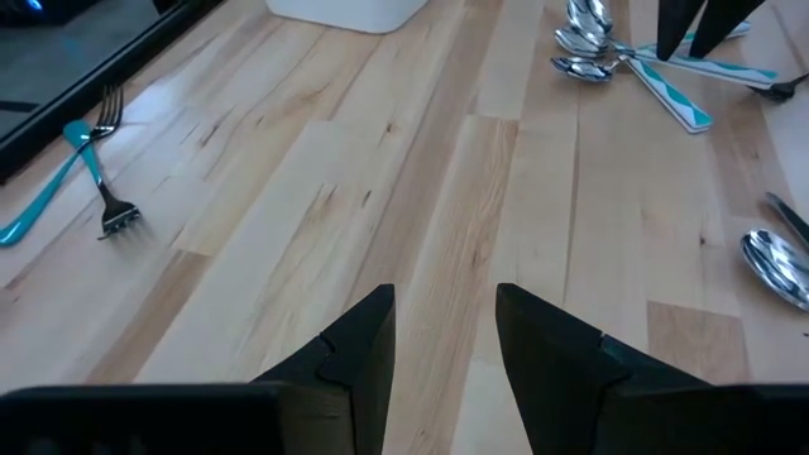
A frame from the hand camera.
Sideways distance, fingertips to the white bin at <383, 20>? Left 3.8 cm.
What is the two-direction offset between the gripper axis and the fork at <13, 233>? Left 30.2 cm, down 4.8 cm.
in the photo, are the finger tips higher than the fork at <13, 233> No.
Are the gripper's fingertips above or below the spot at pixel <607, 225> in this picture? Below.
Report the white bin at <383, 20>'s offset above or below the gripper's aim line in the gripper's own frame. Up 11.8 cm.
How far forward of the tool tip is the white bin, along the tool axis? About 38.2 cm.
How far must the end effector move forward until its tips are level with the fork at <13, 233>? About 18.3 cm.
